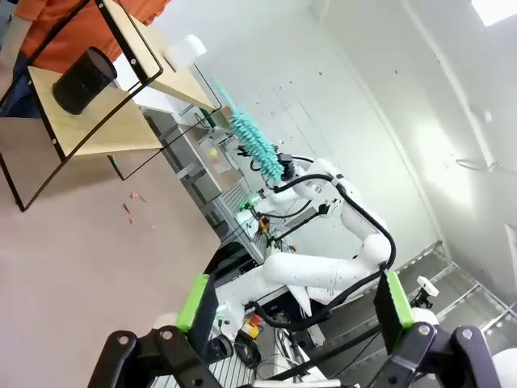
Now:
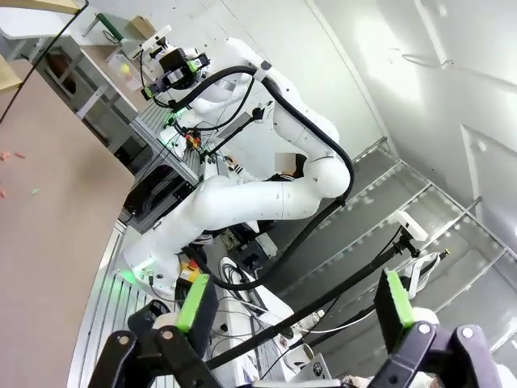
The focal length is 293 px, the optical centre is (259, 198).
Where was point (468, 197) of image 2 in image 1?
[511, 295]
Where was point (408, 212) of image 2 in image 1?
[454, 312]
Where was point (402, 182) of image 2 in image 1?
[452, 283]
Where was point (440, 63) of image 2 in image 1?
[487, 166]
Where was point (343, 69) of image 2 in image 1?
[405, 173]
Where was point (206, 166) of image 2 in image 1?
[272, 250]
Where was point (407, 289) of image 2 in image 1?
hidden
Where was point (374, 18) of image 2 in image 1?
[432, 125]
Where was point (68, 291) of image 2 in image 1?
[168, 299]
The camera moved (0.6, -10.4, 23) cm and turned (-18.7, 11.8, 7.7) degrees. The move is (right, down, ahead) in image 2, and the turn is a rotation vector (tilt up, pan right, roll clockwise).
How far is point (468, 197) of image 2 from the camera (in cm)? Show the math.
In image 1: (511, 295)
Lens distortion: too large to triangulate
Estimated depth: about 251.6 cm
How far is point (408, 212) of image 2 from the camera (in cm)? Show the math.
In image 1: (454, 312)
Lens distortion: too large to triangulate
Estimated depth: about 290.3 cm
